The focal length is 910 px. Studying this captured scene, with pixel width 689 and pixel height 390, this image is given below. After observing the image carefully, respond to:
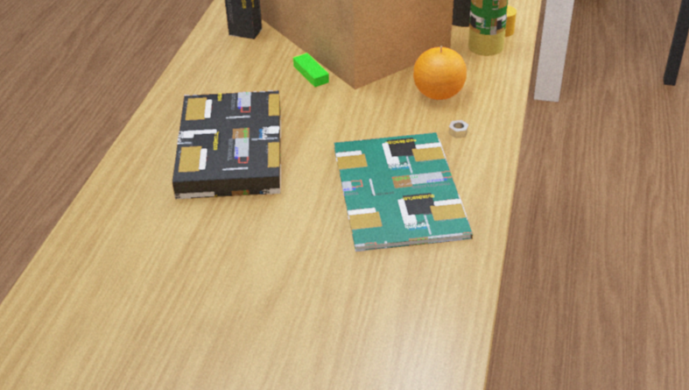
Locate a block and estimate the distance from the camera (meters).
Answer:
[311, 70], 1.480 meters

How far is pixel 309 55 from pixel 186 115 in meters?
0.256

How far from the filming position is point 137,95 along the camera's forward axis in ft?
9.264

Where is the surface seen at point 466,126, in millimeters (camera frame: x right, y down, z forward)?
(181, -102, 1361)

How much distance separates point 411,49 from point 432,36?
0.047 meters

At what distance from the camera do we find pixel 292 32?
1.570 m

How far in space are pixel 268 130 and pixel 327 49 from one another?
227mm

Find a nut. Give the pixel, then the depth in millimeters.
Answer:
(458, 129), 1357 millimeters

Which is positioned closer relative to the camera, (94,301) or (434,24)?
(94,301)

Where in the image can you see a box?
[228,145]

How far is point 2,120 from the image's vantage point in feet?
8.978

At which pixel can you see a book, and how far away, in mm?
[400,192], 1255 mm

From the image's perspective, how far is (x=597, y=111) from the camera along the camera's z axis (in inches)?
106.15

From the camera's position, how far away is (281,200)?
1263 millimetres

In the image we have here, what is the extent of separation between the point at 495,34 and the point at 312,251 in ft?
1.817

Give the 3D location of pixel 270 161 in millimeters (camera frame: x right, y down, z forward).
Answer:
(-104, -47, 1278)

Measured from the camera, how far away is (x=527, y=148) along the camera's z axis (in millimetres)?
2569

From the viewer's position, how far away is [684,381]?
6.360ft

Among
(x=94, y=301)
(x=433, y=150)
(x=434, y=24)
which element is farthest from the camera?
(x=434, y=24)

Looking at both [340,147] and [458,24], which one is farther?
[458,24]

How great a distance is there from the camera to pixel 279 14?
1.584 m
